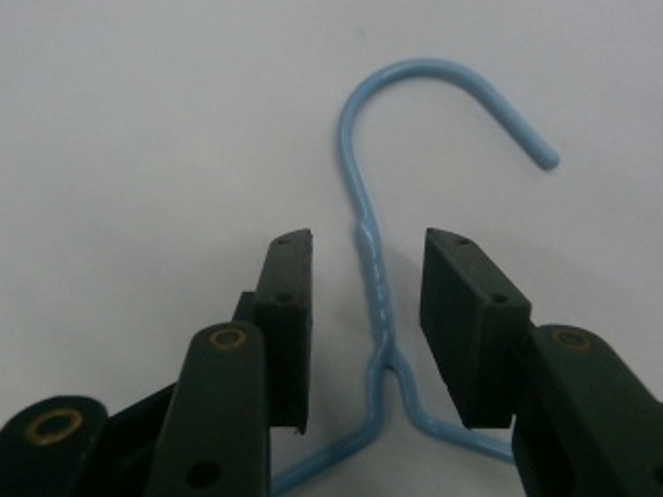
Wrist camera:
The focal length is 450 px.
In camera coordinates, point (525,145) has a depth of 128 millimeters.
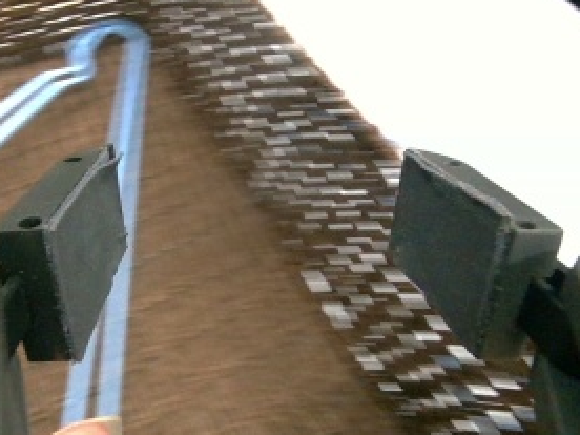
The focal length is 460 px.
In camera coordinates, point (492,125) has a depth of 427 millimeters.
